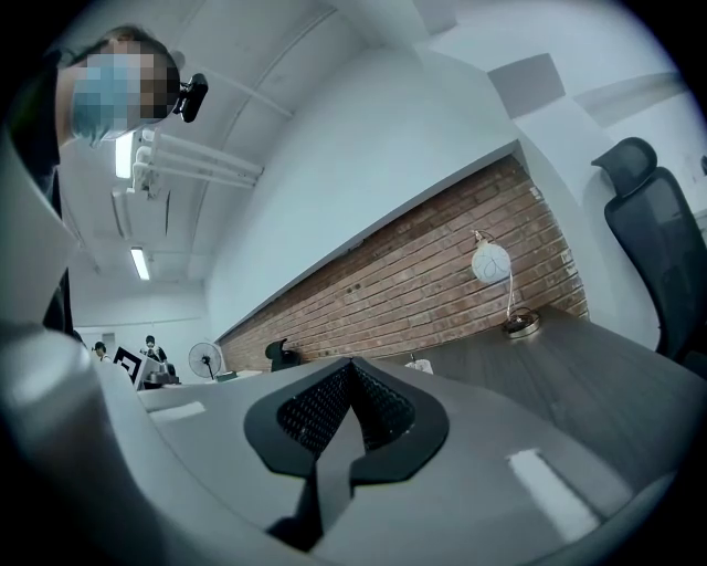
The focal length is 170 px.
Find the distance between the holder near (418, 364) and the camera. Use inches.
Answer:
~17.0 inches
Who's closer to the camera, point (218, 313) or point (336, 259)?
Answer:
point (336, 259)
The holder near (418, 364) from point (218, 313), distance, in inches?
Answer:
~142.8 inches
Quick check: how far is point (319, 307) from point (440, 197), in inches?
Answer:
~40.5 inches
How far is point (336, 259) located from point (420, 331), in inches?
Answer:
~26.6 inches
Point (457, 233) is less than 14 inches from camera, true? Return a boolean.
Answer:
false
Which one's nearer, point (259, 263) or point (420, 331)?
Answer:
point (420, 331)
